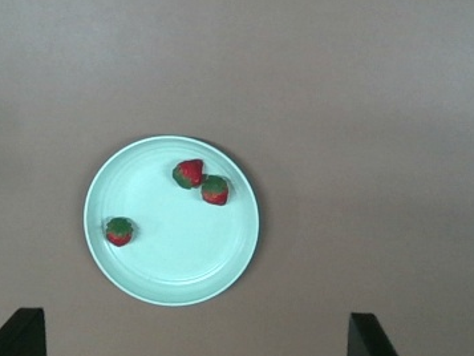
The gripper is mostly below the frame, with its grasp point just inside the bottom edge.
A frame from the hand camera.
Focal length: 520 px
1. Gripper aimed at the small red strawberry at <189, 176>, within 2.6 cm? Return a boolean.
False
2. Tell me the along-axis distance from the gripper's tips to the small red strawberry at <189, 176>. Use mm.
411 mm
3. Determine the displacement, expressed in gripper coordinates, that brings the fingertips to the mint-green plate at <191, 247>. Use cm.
Left by 3.5 cm; down by 9.4 cm; forward by 43.6 cm
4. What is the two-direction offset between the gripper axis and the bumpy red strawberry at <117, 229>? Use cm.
Left by 11.9 cm; down by 6.8 cm
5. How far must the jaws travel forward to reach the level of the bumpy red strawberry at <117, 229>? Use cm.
41.9 cm
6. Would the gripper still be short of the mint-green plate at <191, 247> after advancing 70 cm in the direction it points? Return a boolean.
False
